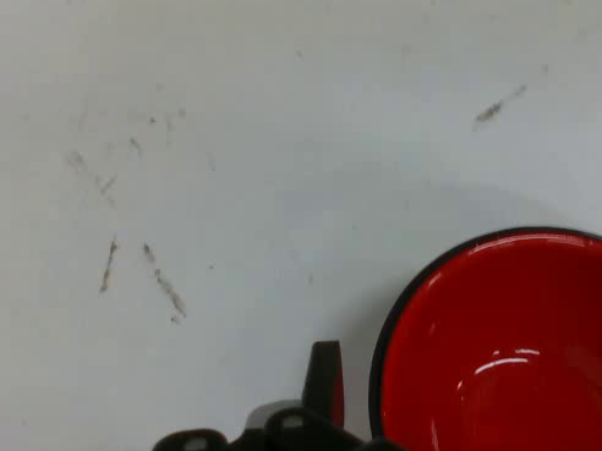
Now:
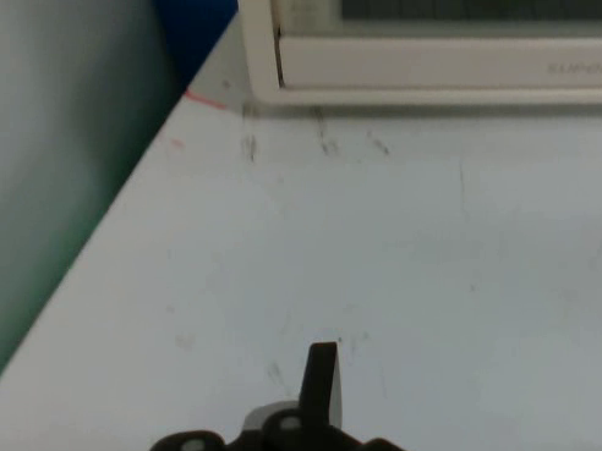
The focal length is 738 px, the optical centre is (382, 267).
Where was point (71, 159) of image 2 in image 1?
out of view
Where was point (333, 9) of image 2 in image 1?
out of view
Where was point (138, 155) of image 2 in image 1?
out of view
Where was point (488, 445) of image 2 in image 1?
[326, 205]
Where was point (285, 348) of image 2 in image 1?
[79, 139]
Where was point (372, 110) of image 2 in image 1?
out of view
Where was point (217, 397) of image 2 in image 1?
[0, 197]
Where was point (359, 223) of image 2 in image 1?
[151, 5]
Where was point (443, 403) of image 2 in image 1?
[271, 172]
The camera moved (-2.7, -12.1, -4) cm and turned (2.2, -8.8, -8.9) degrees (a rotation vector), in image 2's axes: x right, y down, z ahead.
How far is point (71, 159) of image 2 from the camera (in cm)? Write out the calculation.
In image 1: out of view, so can't triangulate
Depth: about 69.0 cm
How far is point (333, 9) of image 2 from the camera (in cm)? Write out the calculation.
In image 1: out of view, so can't triangulate
Depth: about 44.8 cm
